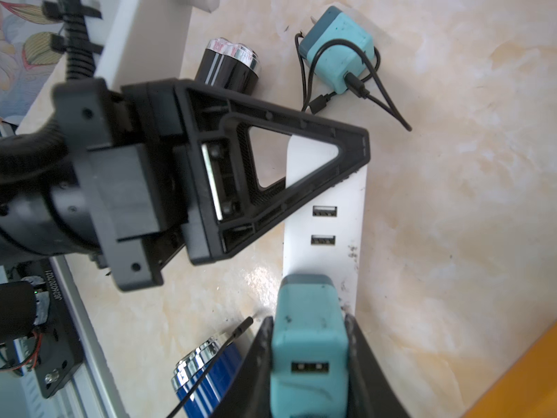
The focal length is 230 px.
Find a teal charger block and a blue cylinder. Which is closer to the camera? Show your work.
Teal charger block: at (311, 341), depth ~ 7.4 cm
Blue cylinder: at (204, 401), depth ~ 17.5 cm
Compare the depths: 7.4 < 17.5
Closer: teal charger block
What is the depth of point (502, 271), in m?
0.150
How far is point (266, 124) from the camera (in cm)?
9.6
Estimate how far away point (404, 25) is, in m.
0.189
